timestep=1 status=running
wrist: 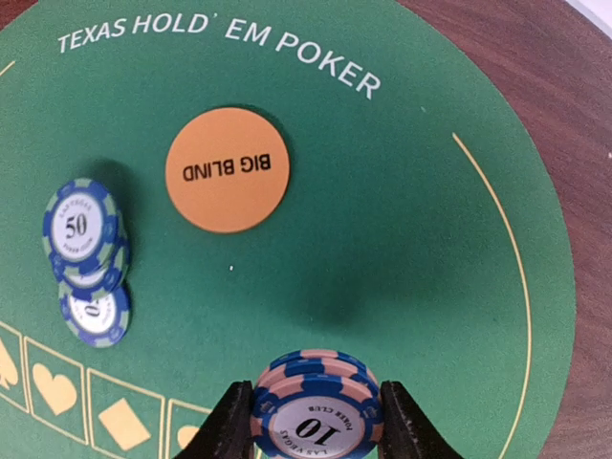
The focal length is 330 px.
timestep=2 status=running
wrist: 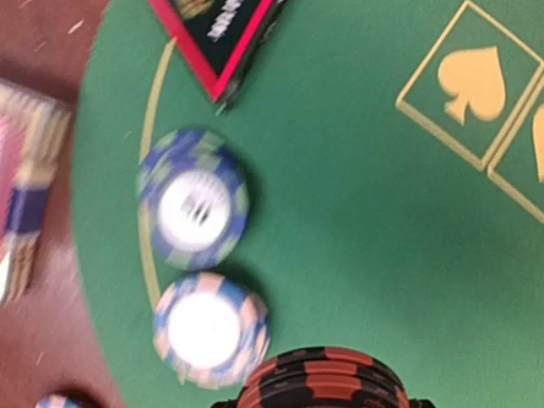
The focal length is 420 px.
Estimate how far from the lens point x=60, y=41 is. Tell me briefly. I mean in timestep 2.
16.5 centimeters.

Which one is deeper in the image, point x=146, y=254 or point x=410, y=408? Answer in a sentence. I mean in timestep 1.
My answer is point x=146, y=254.

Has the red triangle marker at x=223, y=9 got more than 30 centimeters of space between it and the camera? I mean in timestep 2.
no

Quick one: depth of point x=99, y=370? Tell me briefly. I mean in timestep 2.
Depth: 17.4 centimeters.

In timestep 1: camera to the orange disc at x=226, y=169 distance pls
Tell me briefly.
12.1 centimeters from the camera.

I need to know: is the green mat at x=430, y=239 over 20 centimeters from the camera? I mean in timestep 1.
no

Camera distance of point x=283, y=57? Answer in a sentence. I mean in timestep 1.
I'd estimate 12.3 centimeters.

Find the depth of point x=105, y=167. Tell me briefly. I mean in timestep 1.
About 12.0 centimeters from the camera.

